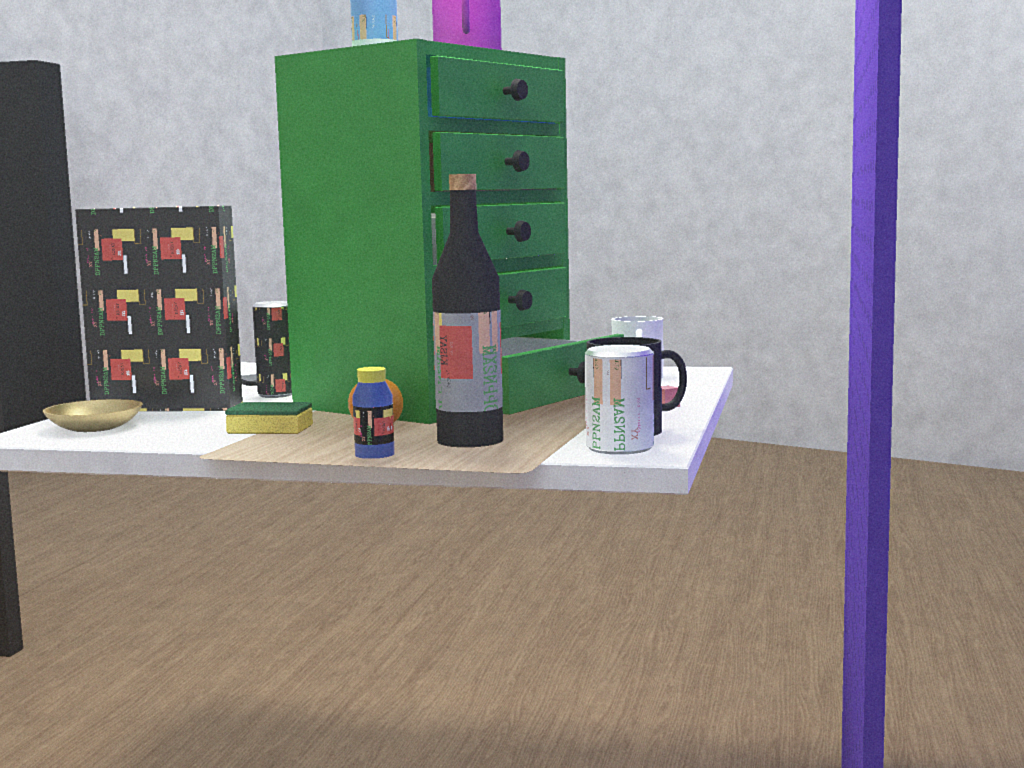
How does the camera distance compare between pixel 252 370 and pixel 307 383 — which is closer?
pixel 307 383

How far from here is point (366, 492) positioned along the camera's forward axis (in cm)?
388.3

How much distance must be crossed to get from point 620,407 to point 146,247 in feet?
2.322

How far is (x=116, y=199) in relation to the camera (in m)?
4.735

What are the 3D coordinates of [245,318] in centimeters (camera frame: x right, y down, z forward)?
(-115.2, -28.3, 529.4)

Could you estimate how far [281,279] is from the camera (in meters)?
5.443

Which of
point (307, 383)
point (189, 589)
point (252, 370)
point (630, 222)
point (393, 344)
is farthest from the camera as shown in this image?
point (630, 222)

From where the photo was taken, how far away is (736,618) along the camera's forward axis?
8.742 feet

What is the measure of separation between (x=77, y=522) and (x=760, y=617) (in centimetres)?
204.8

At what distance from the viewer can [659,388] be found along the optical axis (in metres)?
1.409

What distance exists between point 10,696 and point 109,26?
308.7 cm

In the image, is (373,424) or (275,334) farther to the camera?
(275,334)

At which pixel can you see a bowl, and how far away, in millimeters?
(93, 420), 1485 millimeters

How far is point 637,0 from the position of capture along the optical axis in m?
4.553

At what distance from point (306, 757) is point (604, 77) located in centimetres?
326.2

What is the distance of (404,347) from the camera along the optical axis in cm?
151.7

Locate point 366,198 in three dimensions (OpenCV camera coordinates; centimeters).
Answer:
(-18.1, -23.0, 152.1)

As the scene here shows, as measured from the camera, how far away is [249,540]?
3367mm

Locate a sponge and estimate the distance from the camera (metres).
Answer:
(269, 418), 1.467 metres
